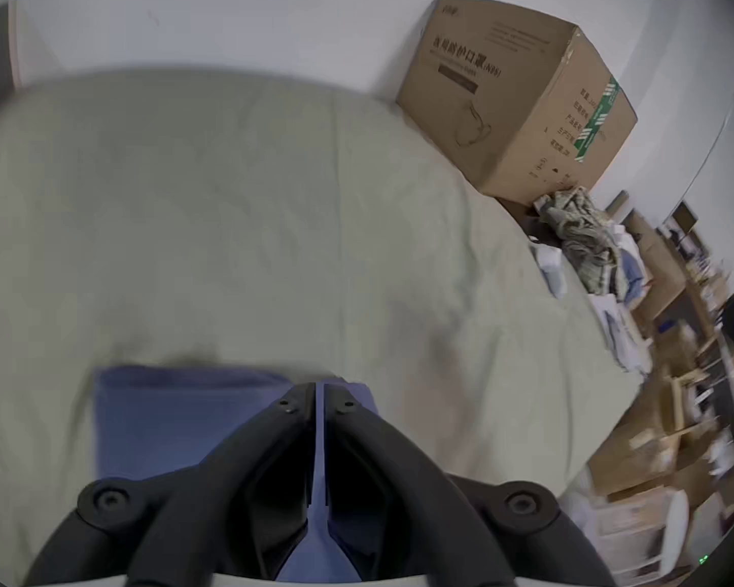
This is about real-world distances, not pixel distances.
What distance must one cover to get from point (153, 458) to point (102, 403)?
0.063 meters

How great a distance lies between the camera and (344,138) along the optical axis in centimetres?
55.2

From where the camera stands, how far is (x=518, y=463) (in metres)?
0.273

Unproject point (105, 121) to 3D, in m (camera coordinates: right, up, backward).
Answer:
(-0.480, 0.316, -0.311)

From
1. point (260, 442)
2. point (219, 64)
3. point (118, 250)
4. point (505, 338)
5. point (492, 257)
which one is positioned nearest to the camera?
point (260, 442)

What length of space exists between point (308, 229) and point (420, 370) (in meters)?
0.215

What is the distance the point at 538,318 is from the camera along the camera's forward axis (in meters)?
0.444

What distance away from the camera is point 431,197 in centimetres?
53.1

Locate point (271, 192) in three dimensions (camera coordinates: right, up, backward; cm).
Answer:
(-13.0, 13.9, -36.3)

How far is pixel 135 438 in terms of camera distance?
0.496 ft

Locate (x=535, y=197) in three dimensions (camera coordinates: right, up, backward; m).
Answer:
(0.520, 0.268, -0.750)

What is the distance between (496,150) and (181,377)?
2.475 ft

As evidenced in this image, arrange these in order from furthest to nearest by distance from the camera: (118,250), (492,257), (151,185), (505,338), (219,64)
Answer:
1. (219,64)
2. (492,257)
3. (505,338)
4. (151,185)
5. (118,250)

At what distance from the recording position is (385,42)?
755mm

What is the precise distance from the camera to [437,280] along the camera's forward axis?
1.280 ft

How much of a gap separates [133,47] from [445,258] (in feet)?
3.589

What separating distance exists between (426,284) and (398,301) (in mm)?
59

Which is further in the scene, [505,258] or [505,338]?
[505,258]

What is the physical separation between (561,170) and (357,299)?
30.38 inches

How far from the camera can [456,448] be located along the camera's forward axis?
0.856 feet

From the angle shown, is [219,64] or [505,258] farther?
[219,64]

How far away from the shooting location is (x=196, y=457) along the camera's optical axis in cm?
16.6

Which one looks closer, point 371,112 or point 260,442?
point 260,442
